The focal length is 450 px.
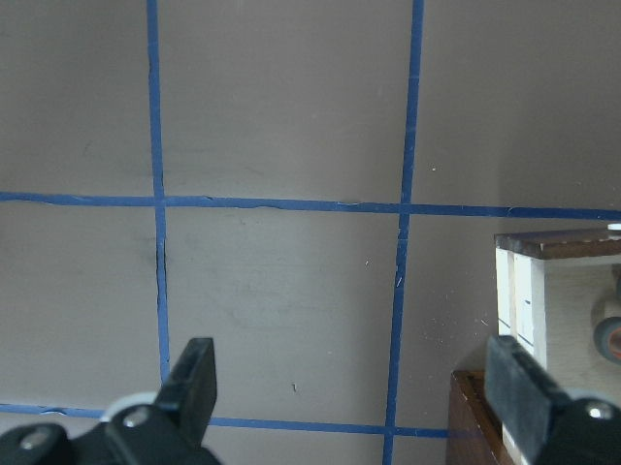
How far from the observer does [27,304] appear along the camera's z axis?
471 millimetres

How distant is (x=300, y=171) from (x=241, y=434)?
28.8 centimetres

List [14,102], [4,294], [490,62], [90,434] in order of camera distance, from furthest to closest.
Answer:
[4,294]
[14,102]
[490,62]
[90,434]

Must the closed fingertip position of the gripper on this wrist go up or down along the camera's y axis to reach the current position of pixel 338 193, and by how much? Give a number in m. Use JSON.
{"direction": "up", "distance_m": 0.075}

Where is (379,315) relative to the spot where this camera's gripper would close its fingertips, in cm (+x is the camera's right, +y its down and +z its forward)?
(5.0, 4.6, 29.6)

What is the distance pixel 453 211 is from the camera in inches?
17.03

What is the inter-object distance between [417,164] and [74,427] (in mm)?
461

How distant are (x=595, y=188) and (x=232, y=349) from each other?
0.386 meters

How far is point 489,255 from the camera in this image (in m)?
0.438

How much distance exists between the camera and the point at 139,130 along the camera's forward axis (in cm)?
43.2

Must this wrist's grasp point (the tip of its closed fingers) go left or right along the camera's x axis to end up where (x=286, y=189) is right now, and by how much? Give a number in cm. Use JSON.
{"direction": "left", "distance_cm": 4.2}

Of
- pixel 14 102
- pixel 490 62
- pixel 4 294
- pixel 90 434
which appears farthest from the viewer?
pixel 4 294

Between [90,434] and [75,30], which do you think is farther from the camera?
[75,30]

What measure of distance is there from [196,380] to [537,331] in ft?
0.760

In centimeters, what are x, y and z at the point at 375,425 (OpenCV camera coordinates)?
(6.0, 20.5, 47.8)

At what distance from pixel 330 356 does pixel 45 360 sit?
30.4cm

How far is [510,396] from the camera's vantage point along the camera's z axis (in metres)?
0.125

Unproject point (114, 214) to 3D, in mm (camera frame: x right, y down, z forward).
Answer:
(-201, -17, 449)

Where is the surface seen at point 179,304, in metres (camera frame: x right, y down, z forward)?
(-0.141, 0.075, 0.463)

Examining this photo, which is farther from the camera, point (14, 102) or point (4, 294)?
point (4, 294)

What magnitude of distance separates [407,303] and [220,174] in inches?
8.75

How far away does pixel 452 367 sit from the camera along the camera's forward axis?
1.514 ft

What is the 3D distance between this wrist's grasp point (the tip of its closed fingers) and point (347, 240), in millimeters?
286

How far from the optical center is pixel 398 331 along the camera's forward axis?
457 mm

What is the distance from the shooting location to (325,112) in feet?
1.382

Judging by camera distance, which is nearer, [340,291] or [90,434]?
[90,434]

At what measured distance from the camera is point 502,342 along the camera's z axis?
13.5cm
